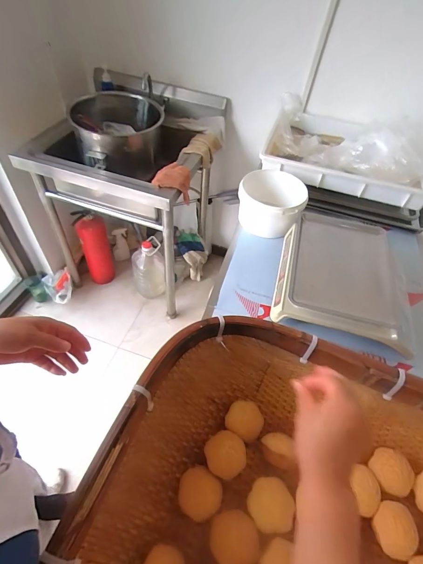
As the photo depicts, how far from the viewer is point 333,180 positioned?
41.31 inches

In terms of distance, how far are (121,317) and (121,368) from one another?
0.868 feet

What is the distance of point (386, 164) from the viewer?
3.317 ft

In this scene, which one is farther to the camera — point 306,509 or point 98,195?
point 98,195

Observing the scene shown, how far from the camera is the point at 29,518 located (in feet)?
0.981

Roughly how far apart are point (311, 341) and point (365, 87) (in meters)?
1.203

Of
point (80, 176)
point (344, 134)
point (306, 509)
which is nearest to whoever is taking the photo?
point (306, 509)

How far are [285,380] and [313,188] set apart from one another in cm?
74.0

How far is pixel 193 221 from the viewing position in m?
1.968

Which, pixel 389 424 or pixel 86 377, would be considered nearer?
pixel 389 424

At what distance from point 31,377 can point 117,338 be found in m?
0.404

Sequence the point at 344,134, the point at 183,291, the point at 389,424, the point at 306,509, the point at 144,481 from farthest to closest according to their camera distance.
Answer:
the point at 183,291 → the point at 344,134 → the point at 389,424 → the point at 144,481 → the point at 306,509

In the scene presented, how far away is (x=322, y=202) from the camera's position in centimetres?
111.6

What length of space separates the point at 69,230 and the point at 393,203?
127.6cm

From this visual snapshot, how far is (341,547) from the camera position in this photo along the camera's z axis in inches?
10.73

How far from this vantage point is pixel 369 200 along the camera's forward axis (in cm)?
105.0

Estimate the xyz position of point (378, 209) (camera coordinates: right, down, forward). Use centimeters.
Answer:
(55.9, -24.5, 105.5)

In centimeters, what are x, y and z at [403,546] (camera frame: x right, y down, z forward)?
(29.2, 40.3, 47.9)

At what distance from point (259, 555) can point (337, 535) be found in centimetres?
25.4

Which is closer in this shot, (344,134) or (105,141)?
(105,141)

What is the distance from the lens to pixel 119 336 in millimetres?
1509

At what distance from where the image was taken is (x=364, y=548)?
49.9 cm

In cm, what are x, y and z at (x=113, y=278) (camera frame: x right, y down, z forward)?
(-53.1, -1.6, 171.0)
